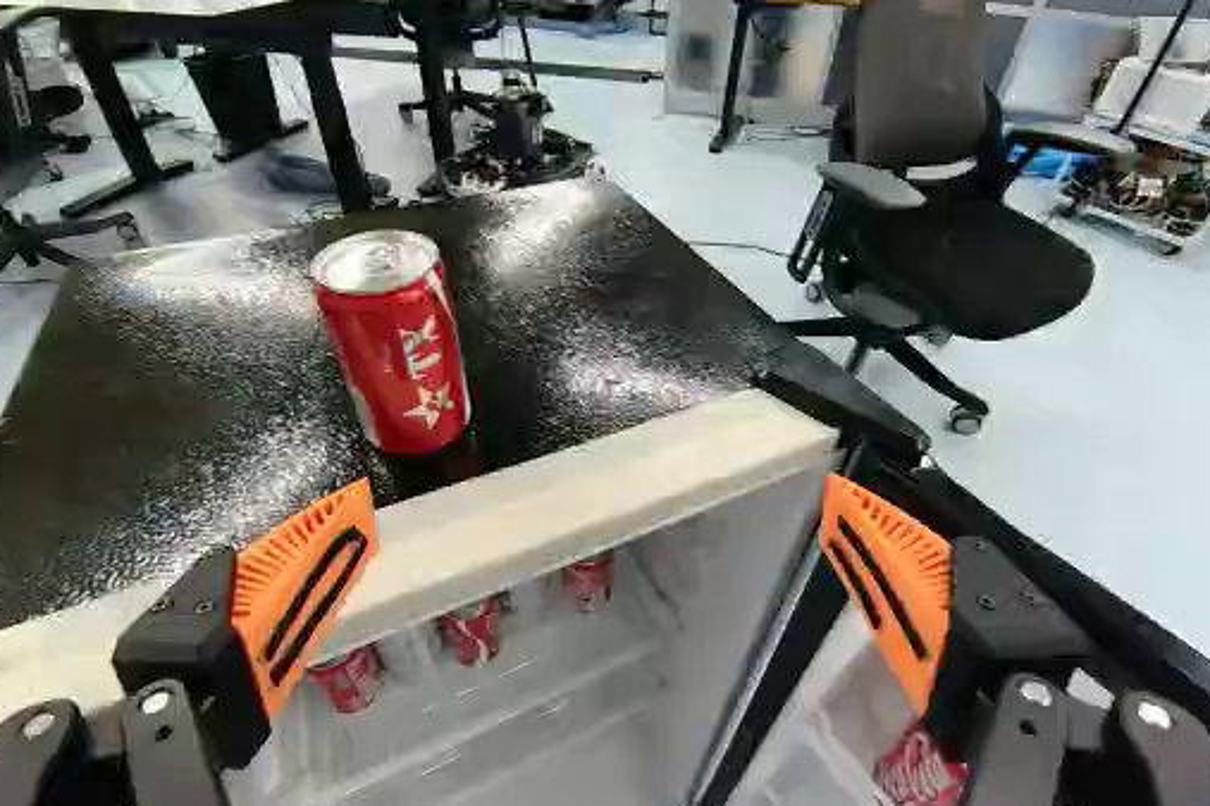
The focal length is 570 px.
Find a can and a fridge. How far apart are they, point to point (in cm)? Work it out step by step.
Can: at (394, 344), depth ~ 25.1 cm
Fridge: at (99, 454), depth ~ 29.0 cm
Gap in the image plane ~ 17.7 cm
Depth gap = 29.0 - 25.1 = 3.9 cm
Distance = sqrt(gap in the image plane**2 + depth gap**2) = sqrt(17.7**2 + 3.9**2) = 18.1 cm
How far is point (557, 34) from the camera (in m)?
5.023
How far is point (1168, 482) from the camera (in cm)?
132.2
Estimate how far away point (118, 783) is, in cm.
10.4
